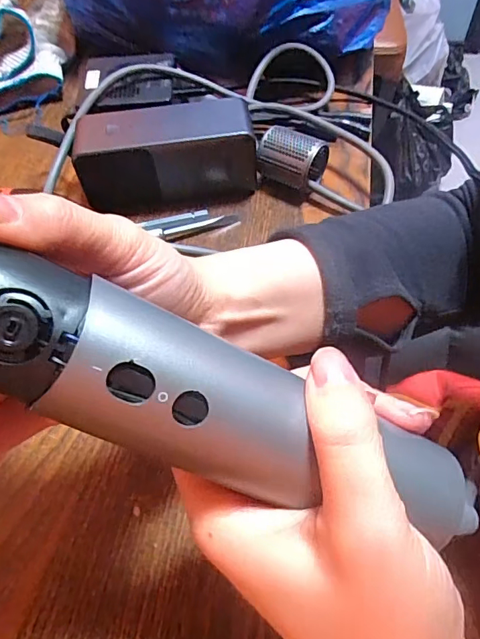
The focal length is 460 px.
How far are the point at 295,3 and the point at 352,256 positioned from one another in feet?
0.916

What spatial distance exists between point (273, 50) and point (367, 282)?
27.2cm

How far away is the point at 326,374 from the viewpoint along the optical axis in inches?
5.09

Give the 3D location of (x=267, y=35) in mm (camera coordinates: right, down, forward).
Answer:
(23, -237, 388)

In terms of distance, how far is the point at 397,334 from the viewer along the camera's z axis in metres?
0.260

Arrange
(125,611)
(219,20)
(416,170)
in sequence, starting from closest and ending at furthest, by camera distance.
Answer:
(125,611), (219,20), (416,170)

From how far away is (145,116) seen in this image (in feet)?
1.106

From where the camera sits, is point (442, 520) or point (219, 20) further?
point (219, 20)

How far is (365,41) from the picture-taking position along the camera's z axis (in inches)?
16.72

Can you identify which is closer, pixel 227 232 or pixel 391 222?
pixel 391 222

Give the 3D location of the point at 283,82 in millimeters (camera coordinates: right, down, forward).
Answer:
(39, -215, 420)

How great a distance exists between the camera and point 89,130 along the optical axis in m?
0.332

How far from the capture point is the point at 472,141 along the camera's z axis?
1543 mm

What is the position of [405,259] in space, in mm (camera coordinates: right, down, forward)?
(88, -32, 245)

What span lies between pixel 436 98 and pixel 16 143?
1311mm

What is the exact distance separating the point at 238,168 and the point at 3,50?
0.935ft

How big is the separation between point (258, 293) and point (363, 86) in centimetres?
34.6

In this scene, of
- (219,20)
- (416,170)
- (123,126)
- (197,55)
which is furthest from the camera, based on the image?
(416,170)

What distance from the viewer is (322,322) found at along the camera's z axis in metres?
0.223

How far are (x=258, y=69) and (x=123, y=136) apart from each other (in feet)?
0.522

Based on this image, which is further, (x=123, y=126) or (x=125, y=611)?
(x=123, y=126)

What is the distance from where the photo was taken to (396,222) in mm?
252

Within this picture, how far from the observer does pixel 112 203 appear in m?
0.354
